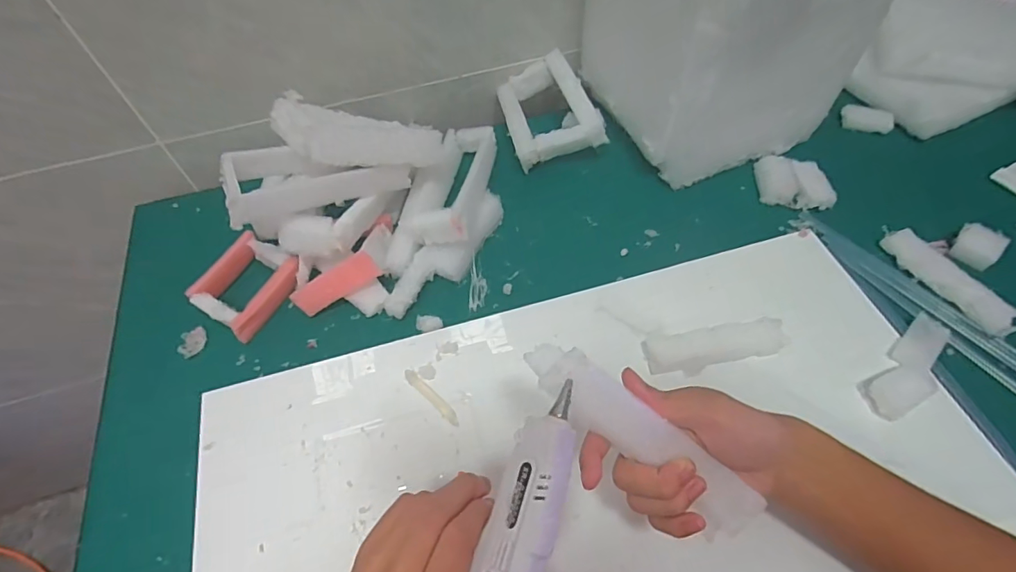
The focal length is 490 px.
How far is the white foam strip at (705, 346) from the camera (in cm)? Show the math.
Opposite edges: (645, 359), (786, 336)
True size ≈ 12.3 cm
Size in pixels = sqrt((786 - 645)^2 + (359 - 336)^2) = 143 px
Distance from the camera = focal length * true size / size in pixels = 490 * 12.3 / 143 = 42.1 cm
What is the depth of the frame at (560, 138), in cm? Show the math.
Opposite edges: (556, 48), (594, 147)
True size ≈ 12.4 cm
Size in pixels = sqrt((594 - 556)^2 + (147 - 48)^2) = 106 px
Distance from the camera = focal length * true size / size in pixels = 490 * 12.4 / 106 = 57.3 cm
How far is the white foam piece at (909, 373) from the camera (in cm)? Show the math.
Opposite edges: (947, 329), (876, 414)
True size ≈ 9.2 cm
Size in pixels = sqrt((947 - 876)^2 + (414 - 329)^2) = 111 px
Distance from the camera = focal length * true size / size in pixels = 490 * 9.2 / 111 = 40.6 cm
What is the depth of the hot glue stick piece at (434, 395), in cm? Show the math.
Opposite edges: (405, 370), (458, 423)
True size ≈ 6.3 cm
Size in pixels = sqrt((458 - 405)^2 + (423 - 370)^2) = 75 px
Distance from the camera = focal length * true size / size in pixels = 490 * 6.3 / 75 = 41.2 cm
